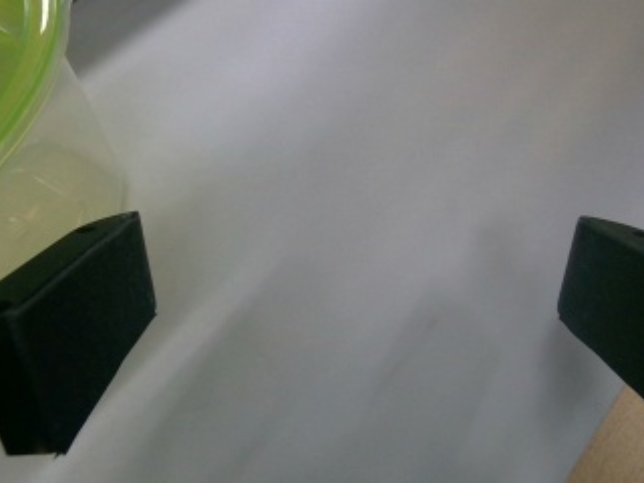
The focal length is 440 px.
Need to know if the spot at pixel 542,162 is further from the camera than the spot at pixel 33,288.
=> Yes.
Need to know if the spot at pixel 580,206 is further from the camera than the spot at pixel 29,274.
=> Yes.
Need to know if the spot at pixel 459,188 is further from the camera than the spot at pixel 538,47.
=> No.
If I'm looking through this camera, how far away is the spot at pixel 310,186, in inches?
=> Roughly 5.6 inches.
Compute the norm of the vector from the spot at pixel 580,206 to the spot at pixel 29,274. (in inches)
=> Roughly 5.5 inches.
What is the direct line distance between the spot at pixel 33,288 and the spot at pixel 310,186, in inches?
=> Roughly 3.6 inches.
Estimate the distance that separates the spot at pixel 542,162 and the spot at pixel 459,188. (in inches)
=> Roughly 1.1 inches.
